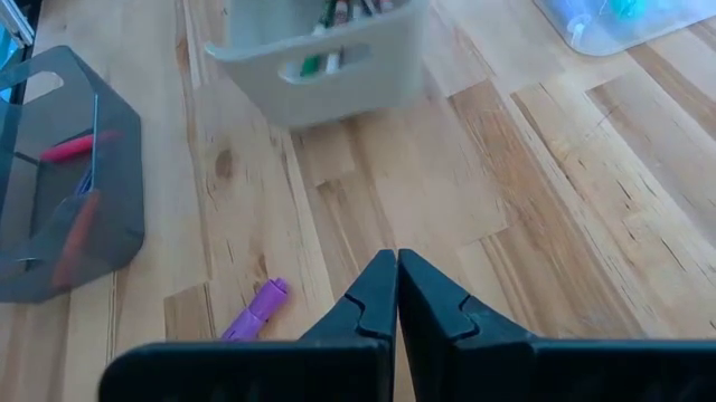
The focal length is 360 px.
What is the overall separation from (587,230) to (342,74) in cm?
18.2

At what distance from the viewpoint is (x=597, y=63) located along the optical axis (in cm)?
27.1

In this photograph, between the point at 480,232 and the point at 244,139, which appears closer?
the point at 480,232

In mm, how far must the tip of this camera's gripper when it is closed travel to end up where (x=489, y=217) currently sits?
154

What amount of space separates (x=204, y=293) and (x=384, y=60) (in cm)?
21.3

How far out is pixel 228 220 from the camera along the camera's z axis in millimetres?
296

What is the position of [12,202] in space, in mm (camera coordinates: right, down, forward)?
(-353, 1, 360)

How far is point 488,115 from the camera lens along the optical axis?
10.88 inches

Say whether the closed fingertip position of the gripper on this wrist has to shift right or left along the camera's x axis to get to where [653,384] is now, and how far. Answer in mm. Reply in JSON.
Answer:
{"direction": "right", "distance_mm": 18}

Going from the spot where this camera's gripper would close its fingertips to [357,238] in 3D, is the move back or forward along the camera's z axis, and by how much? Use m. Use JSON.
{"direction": "forward", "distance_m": 0.153}

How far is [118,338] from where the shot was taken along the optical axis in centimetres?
27.8

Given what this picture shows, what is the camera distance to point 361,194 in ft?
0.904

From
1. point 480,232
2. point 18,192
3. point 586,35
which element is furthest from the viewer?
point 18,192

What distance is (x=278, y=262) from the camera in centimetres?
27.0

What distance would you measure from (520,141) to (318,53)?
15.4 centimetres

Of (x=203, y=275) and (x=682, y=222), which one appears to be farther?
(x=203, y=275)

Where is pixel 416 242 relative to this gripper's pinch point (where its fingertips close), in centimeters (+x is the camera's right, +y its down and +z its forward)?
(2.5, 1.0, 14.1)

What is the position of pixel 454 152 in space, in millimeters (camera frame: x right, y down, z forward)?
(67, -37, 271)

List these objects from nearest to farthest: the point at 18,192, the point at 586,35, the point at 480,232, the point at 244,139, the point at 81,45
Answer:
the point at 480,232
the point at 586,35
the point at 244,139
the point at 18,192
the point at 81,45

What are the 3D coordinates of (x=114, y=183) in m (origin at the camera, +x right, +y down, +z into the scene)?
(-0.206, -0.015, 0.296)

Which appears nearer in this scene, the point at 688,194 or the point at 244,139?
the point at 688,194

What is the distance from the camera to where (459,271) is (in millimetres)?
235

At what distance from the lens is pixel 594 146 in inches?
9.68

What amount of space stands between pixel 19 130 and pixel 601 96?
20.79 inches

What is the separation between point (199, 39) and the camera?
16.04 inches

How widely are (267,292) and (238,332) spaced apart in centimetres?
3.2

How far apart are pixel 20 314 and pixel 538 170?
438 millimetres
